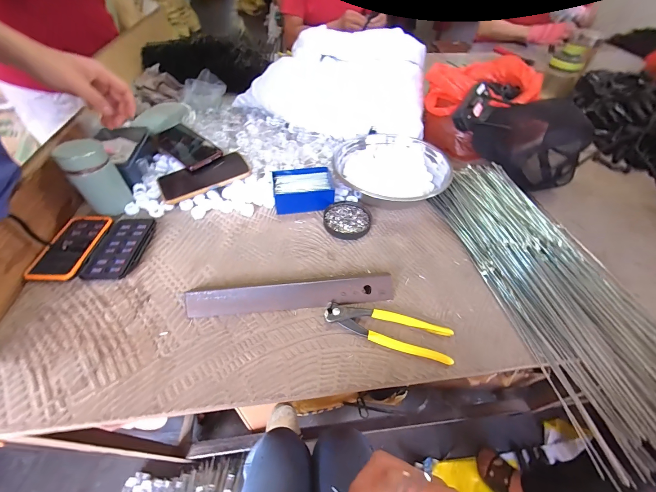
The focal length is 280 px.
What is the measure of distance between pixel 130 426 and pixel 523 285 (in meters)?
1.114

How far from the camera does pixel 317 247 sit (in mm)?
470

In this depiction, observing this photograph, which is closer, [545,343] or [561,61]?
[545,343]

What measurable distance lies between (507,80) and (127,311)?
952mm

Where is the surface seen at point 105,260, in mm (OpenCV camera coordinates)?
(-347, 23, 436)

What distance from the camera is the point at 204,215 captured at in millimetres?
518

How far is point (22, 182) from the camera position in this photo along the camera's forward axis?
0.412 metres

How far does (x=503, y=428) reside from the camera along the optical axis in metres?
0.956

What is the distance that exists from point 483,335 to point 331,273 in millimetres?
225

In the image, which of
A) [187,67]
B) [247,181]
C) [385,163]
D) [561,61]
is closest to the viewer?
[247,181]

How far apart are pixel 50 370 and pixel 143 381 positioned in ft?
0.379

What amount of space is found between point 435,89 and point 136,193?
680mm

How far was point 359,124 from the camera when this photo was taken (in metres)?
0.681

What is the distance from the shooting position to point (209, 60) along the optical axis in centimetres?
84.3

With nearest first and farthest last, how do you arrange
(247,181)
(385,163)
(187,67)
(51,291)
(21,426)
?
1. (21,426)
2. (51,291)
3. (247,181)
4. (385,163)
5. (187,67)

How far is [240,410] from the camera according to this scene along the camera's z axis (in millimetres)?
867

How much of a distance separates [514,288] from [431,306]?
0.133 m

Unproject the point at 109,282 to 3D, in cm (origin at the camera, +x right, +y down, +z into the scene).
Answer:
(-32.3, 5.4, 41.4)

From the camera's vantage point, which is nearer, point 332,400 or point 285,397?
point 285,397

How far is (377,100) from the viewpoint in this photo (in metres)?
0.672

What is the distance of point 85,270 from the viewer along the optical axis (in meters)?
0.423

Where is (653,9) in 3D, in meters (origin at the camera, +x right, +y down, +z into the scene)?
(1.597, -1.160, 1.373)

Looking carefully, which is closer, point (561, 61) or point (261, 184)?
point (261, 184)
